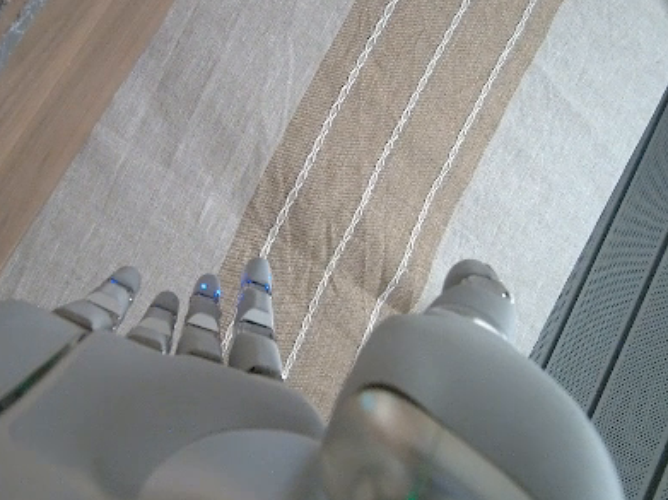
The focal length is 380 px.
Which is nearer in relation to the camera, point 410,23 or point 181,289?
point 181,289

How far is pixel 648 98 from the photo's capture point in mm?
905

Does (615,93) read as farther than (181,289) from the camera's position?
Yes

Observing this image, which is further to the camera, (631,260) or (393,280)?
(631,260)

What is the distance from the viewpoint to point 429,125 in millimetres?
694

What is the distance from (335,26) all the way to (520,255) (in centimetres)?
50.0

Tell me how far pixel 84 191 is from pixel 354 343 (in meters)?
0.464

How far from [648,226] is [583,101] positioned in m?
1.001

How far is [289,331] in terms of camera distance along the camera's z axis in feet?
1.956

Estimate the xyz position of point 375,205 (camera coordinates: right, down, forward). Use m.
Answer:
(0.061, -0.066, 0.649)

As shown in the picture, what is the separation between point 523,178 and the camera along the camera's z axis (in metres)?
0.780

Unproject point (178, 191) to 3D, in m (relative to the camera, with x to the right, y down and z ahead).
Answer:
(-0.226, -0.078, 0.520)

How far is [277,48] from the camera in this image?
0.581 meters

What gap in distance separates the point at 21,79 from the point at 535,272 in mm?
829

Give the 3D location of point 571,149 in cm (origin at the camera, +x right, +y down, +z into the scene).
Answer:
(43.4, -17.3, 82.5)

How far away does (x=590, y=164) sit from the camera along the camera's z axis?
84.7 centimetres

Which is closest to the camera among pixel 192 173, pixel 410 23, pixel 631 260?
pixel 192 173

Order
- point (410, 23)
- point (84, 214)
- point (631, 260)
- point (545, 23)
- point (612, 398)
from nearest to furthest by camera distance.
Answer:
point (84, 214) < point (410, 23) < point (545, 23) < point (612, 398) < point (631, 260)

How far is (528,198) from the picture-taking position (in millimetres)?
787

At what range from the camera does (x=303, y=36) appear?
23.58 inches

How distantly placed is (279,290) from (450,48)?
0.481m

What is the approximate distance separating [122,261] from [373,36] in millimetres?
511

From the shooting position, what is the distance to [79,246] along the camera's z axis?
46.1cm
